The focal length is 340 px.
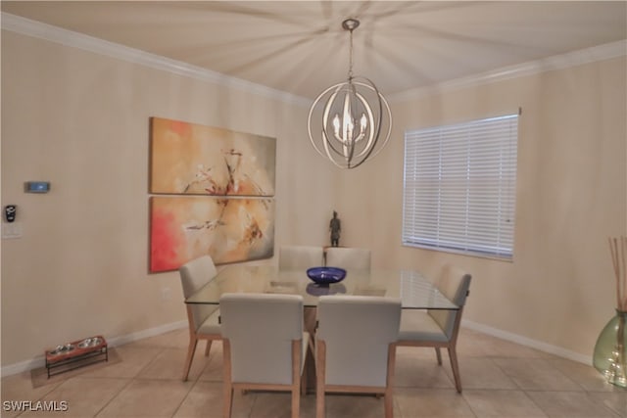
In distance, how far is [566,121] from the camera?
9.75 ft

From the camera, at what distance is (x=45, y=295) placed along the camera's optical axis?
265 centimetres

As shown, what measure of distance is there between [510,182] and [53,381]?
416 centimetres

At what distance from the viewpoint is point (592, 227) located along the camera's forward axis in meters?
2.85

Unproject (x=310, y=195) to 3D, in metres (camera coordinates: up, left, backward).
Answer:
(0.18, 0.05, -4.59)

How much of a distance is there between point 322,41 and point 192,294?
2.19 meters

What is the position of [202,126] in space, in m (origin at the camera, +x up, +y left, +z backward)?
(0.83, 1.13, -3.46)

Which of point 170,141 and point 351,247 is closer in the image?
point 170,141

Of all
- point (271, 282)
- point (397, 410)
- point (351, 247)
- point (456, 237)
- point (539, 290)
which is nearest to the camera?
point (397, 410)

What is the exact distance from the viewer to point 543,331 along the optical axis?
3127 mm

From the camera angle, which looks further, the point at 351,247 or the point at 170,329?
the point at 351,247

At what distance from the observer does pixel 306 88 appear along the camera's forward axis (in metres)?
4.01

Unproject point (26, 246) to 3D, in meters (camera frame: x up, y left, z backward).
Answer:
(-0.28, 2.14, -2.55)

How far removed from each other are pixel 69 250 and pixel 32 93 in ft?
3.98

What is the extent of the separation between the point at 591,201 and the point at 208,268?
10.6ft

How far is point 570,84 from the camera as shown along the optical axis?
2.95 meters

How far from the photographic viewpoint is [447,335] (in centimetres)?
237

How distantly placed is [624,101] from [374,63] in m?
2.01

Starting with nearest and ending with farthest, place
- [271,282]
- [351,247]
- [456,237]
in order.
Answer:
[271,282] → [456,237] → [351,247]

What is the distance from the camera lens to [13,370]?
2.51m

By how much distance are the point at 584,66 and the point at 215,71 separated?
336cm

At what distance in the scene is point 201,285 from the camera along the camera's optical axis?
102 inches

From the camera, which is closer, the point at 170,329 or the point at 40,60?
the point at 40,60
